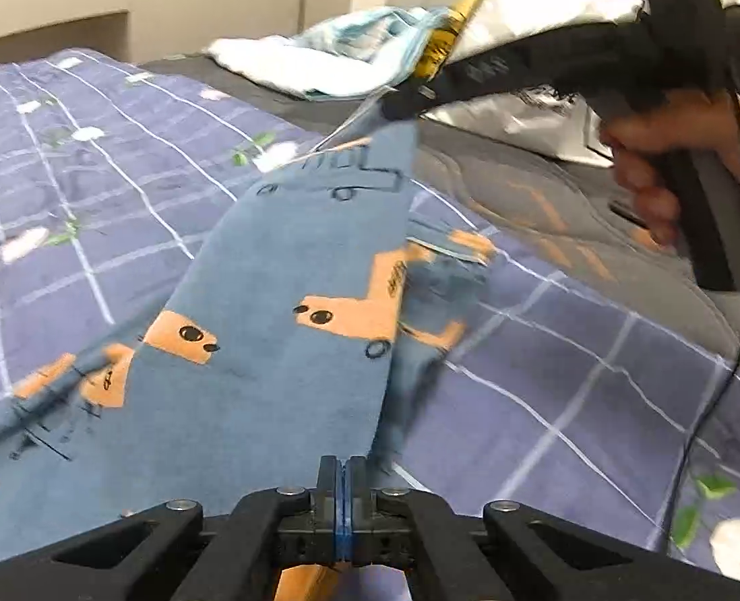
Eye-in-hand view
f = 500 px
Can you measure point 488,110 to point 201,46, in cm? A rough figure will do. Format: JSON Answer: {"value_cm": 141}
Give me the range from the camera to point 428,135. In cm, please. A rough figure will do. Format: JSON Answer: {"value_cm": 73}
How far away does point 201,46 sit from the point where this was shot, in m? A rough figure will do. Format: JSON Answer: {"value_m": 1.66}
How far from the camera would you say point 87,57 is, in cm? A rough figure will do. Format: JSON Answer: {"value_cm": 87}
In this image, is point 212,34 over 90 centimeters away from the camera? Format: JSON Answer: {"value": true}
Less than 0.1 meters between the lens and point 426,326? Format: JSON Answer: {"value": false}
